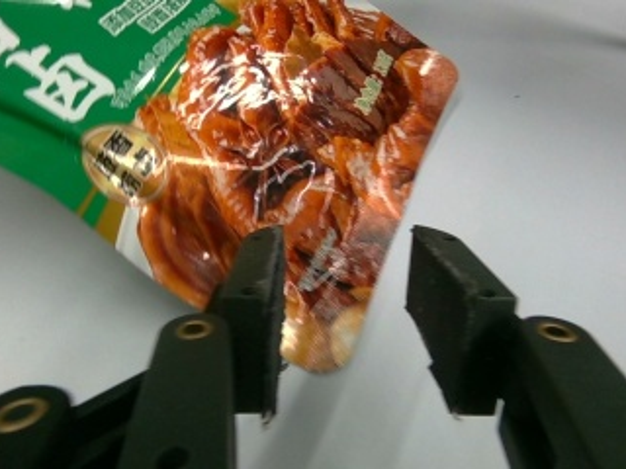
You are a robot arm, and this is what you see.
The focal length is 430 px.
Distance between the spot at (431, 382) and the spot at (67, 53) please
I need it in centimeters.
Around 16.8 centimeters.

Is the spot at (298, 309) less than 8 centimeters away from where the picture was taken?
no

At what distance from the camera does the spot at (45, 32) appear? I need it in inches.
The spot at (45, 32) sits about 5.7 inches away.

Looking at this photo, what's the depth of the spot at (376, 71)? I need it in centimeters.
Close to 20.1 centimeters.

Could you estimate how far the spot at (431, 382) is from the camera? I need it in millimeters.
About 140 millimeters from the camera.

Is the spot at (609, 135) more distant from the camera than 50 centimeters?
no

